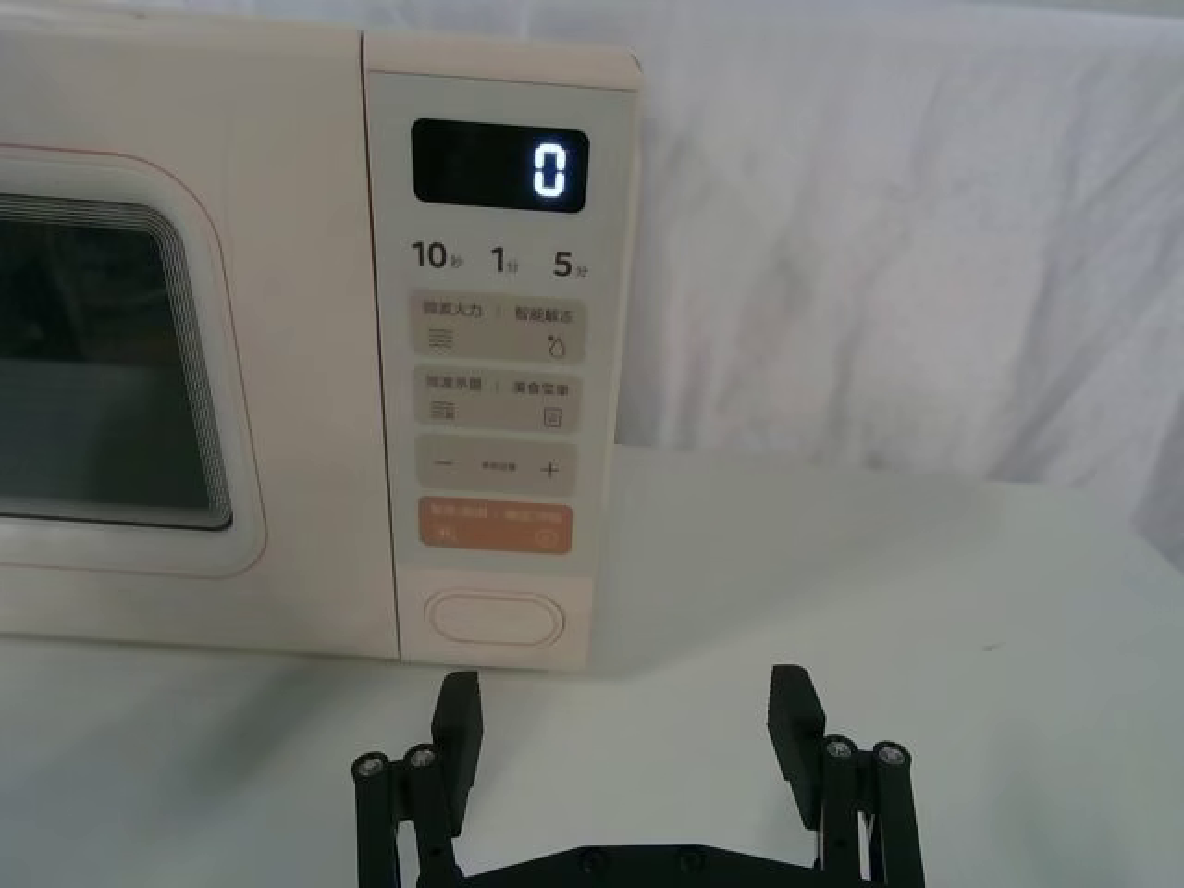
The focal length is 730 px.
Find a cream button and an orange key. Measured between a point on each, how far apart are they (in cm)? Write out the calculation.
Cream button: pixel (493, 618), depth ≈ 33.9 cm
Orange key: pixel (493, 530), depth ≈ 31.5 cm
Difference in the image plane ≈ 4.4 cm
Depth difference = 33.9 - 31.5 = 2.4 cm
Straight-line distance = √(difference in the image plane² + depth difference²) = √(4.4² + 2.4²) = 5.0 cm
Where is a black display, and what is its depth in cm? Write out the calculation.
Position in the image: (498, 167)
Opposite edges: (413, 159), (588, 172)
Size in the image = √((588 - 413)² + (172 - 159)²) = 175 px
Actual size ≈ 5.8 cm
Depth = focal length × actual size / size in the image = 730 × 5.8 / 175 = 24.2 cm
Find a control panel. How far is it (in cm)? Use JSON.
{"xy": [496, 372], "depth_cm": 27.9}
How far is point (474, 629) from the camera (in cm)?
34.3
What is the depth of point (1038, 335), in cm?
57.8
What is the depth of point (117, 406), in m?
0.292
